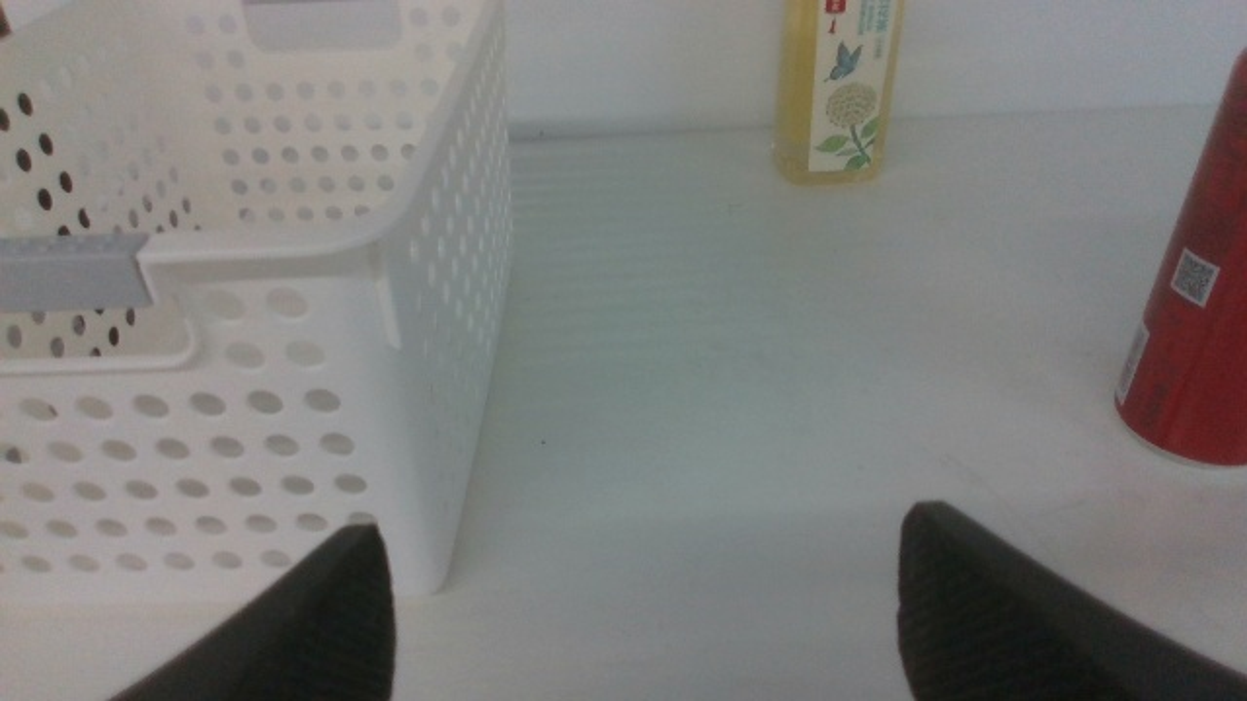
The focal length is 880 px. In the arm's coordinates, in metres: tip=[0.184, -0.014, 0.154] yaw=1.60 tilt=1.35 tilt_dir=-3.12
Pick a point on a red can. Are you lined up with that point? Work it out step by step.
Red can: pixel (1183, 372)
Where the gripper would land, going straight down: below the picture
Gap right in the picture ~ 0.190 m
Gap up in the picture ~ 0.168 m
Picture right, in the arm's axes = (cos(yaw), sin(yaw)) = (cos(1.60), sin(1.60)) = (-0.029, 1.000)
Picture up, in the arm's axes = (-sin(yaw), cos(yaw)) = (-1.000, -0.029)
Move = gap right * picture right + gap up * picture up = 0.190 * (-0.029, 1.000) + 0.168 * (-1.000, -0.029) = (-0.174, 0.185) m
New position = tip + move = (0.184, -0.014) + (-0.174, 0.185) = (0.010, 0.171) m
Distance to move = sqrt((-0.174)**2 + 0.185**2) = 0.254 m
Lined up (within 0.02 m)? 0.254 >= 0.02, so no
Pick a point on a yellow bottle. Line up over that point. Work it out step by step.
Yellow bottle: pixel (842, 32)
Where the gripper would land, going straight down: below the picture
Gap right in the picture ~ 0.116 m
Gap up in the picture ~ 0.404 m
Picture right, in the arm's axes = (cos(yaw), sin(yaw)) = (cos(1.60), sin(1.60)) = (-0.029, 1.000)
Picture up, in the arm's axes = (-sin(yaw), cos(yaw)) = (-1.000, -0.029)
Move = gap right * picture right + gap up * picture up = 0.116 * (-0.029, 1.000) + 0.404 * (-1.000, -0.029) = (-0.407, 0.104) m
New position = tip + move = (0.184, -0.014) + (-0.407, 0.104) = (-0.223, 0.090) m
Distance to move = sqrt((-0.407)**2 + 0.104**2) = 0.420 m
Lined up to begin with (within 0.02 m)? 0.420 >= 0.02, so no
